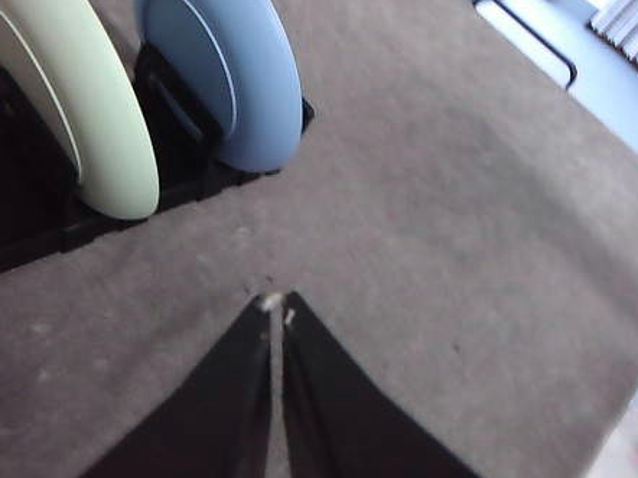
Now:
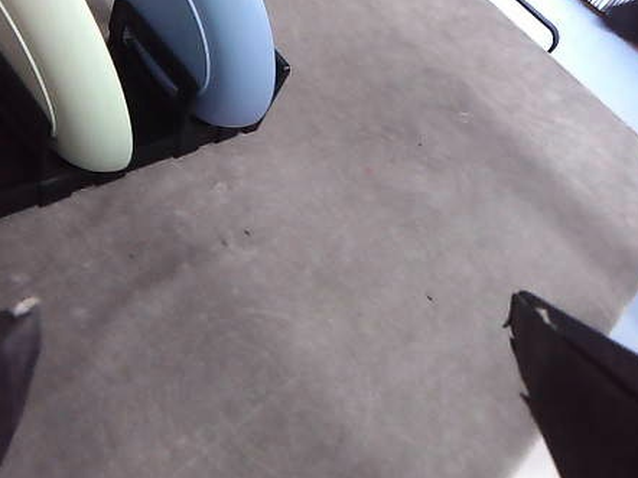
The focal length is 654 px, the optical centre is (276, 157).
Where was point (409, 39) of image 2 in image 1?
[430, 79]
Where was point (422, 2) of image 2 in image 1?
[442, 41]
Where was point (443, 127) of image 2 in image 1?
[466, 169]
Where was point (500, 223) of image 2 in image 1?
[526, 269]
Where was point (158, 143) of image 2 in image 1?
[181, 187]
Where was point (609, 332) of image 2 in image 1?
out of view
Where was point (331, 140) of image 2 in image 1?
[353, 183]
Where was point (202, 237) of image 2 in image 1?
[225, 284]
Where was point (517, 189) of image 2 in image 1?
[543, 234]
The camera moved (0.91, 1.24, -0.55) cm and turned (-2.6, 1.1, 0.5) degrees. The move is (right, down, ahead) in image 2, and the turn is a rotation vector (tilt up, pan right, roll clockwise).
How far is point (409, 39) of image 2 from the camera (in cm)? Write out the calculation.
Same point in image 1: (430, 79)
Lens distortion: small
Corrected for the turn = (430, 79) rotated by (2.6, -1.1, -0.5) degrees = (417, 48)
Parallax in y = 48 - 39 = 9 px, too small to triangulate
Depth by eye ~ 81.7 cm
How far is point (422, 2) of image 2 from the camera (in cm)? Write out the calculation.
Same point in image 1: (442, 41)
Lens distortion: small
Corrected for the turn = (442, 41) rotated by (2.6, -1.1, -0.5) degrees = (429, 9)
Parallax in x = 429 - 422 = 7 px, too small to triangulate
Depth by eye ~ 89.6 cm
